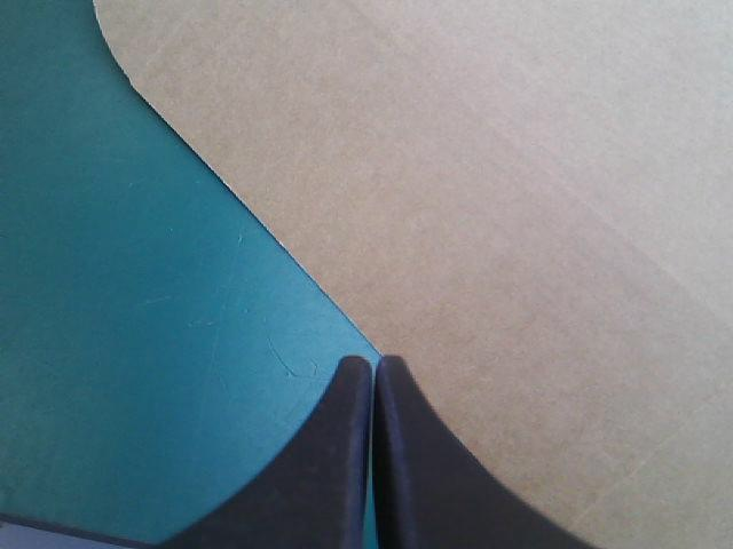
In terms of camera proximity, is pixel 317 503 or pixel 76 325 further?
pixel 76 325

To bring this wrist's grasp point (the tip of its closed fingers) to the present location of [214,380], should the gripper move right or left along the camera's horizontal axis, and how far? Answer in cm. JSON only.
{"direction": "left", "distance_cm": 6.3}

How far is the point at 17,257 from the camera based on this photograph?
0.254 m

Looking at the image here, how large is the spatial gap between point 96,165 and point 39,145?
0.031 metres

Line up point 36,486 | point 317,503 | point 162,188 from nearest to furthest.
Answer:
point 317,503, point 36,486, point 162,188

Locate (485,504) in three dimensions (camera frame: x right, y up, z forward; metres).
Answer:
(0.014, -0.031, 0.069)

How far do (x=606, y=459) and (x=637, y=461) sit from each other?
0.011m

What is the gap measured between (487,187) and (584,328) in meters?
0.074

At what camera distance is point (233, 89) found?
0.282 m

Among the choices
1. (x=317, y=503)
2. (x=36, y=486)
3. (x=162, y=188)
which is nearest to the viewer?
(x=317, y=503)

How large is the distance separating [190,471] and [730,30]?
1.048 feet

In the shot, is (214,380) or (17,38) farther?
(17,38)

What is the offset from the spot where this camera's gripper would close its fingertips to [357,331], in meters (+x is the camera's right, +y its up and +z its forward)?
(-0.004, -0.003, 0.115)

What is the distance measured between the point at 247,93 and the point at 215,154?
1.45 inches

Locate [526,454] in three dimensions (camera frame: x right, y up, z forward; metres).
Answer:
(0.062, -0.079, 0.218)

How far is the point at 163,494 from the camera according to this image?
219 mm

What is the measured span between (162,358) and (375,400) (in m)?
0.163

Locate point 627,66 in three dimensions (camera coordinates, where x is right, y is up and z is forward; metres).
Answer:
(0.127, 0.088, 0.278)

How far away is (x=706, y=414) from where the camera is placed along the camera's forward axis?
22.0 centimetres

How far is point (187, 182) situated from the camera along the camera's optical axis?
0.867 feet

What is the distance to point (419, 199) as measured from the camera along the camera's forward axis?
258 mm

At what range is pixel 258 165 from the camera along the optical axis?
267mm

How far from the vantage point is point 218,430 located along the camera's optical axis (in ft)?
0.740

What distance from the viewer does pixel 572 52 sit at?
0.925 feet

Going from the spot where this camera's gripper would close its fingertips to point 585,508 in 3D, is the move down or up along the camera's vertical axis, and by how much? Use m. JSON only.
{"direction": "down", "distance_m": 0.064}

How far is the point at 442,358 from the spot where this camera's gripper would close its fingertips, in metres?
0.115

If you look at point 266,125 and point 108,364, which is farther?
point 266,125
